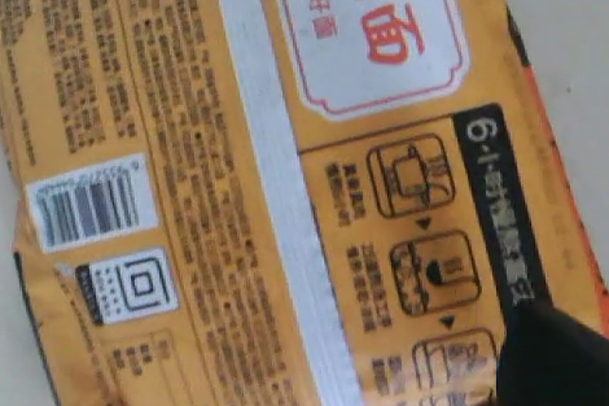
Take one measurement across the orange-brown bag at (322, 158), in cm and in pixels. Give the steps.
Real size: about 12.4 cm
Endpoints: (16, 234), (542, 105)
Size in the image = sqrt((542 - 16)^2 + (234 - 105)^2) = 542 px
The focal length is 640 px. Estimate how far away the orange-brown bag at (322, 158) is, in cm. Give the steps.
Distance from the camera = focal length * real size / size in the image = 640 * 12.4 / 542 = 14.6 cm
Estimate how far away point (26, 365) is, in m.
0.186
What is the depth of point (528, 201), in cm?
13.5
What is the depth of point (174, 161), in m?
0.139
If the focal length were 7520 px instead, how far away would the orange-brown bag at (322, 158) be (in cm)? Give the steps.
Distance from the camera = focal length * real size / size in the image = 7520 * 12.4 / 542 = 172.0 cm
